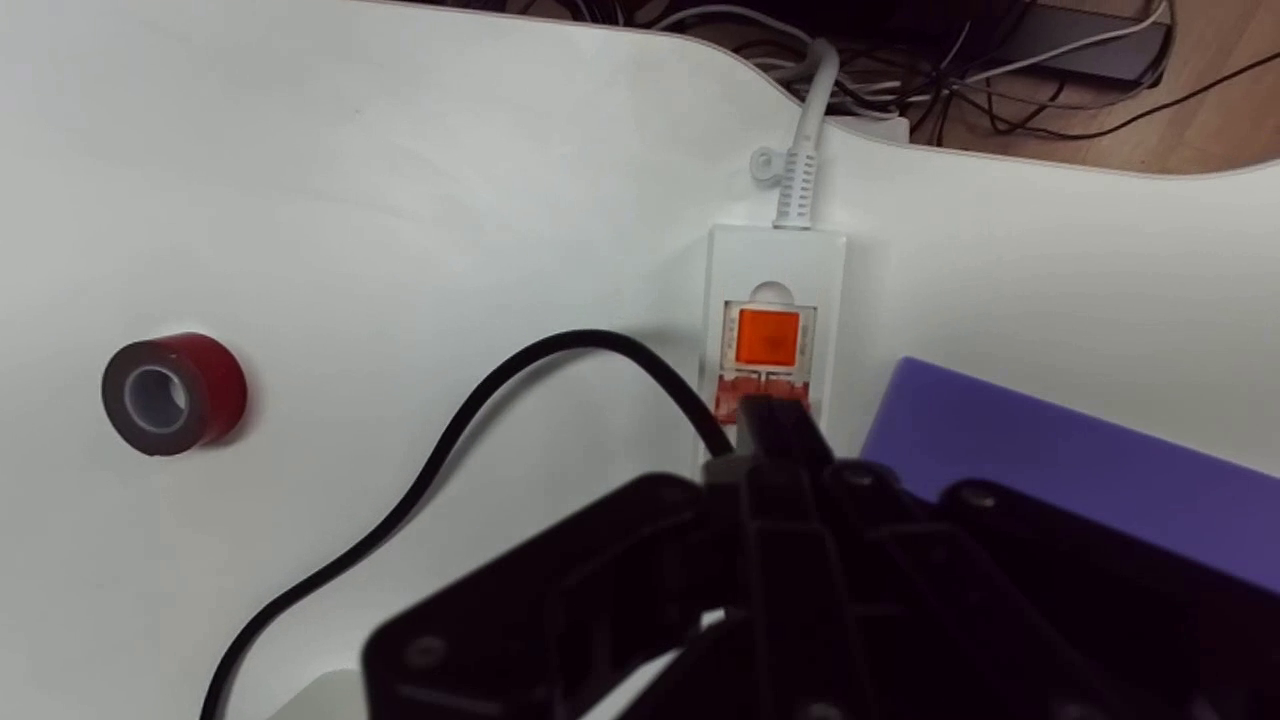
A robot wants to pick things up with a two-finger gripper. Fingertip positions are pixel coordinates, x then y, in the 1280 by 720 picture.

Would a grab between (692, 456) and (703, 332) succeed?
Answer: No

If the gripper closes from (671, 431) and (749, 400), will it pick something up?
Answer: Yes

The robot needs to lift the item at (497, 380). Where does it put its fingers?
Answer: [[520, 305], [578, 386]]

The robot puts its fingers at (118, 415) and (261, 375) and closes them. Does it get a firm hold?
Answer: Yes

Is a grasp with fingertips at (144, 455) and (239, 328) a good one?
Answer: Yes

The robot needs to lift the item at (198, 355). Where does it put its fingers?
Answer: [[154, 313], [217, 463]]

